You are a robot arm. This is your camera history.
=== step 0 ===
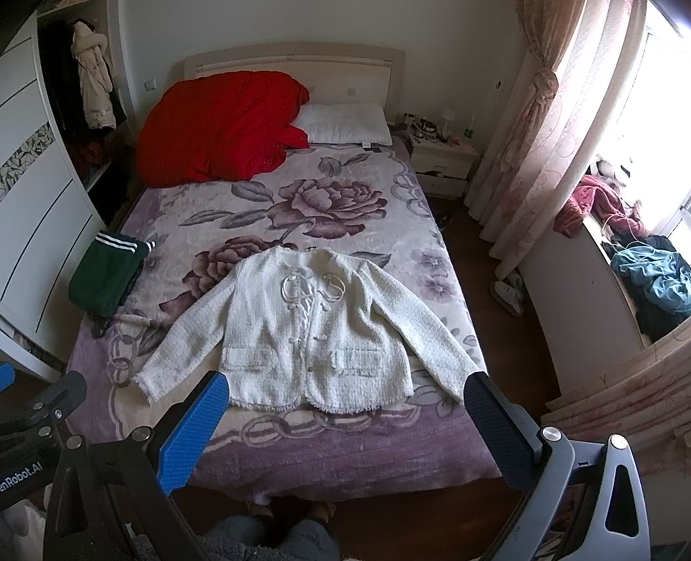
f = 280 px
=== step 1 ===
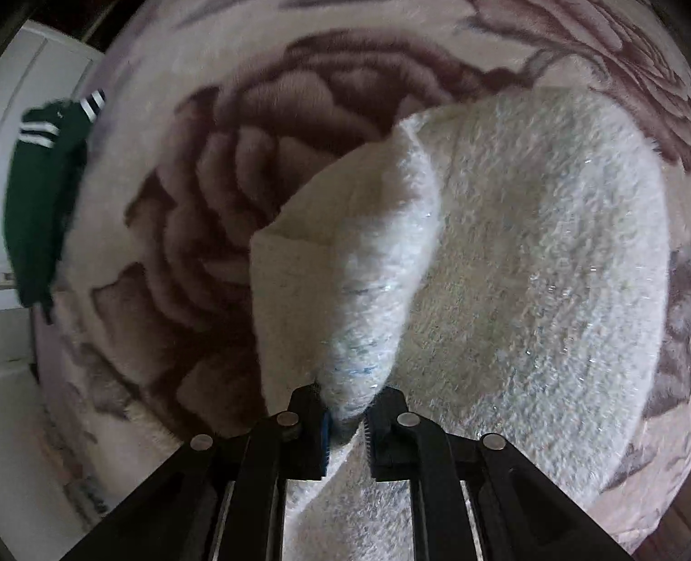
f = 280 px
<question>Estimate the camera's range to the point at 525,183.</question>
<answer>approximately 11.4 centimeters</answer>
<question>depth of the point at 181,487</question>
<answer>approximately 4.5 centimeters</answer>
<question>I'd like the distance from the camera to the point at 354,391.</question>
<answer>approximately 8.7 centimeters</answer>
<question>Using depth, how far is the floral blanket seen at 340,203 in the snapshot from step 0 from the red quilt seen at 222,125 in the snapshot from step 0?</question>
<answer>approximately 65.8 centimeters</answer>
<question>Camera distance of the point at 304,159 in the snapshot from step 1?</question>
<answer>approximately 17.7 centimeters</answer>
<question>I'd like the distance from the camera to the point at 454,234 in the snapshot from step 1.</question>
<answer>approximately 13.1 centimeters</answer>
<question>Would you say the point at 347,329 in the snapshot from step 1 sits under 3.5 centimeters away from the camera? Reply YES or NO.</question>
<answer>NO</answer>
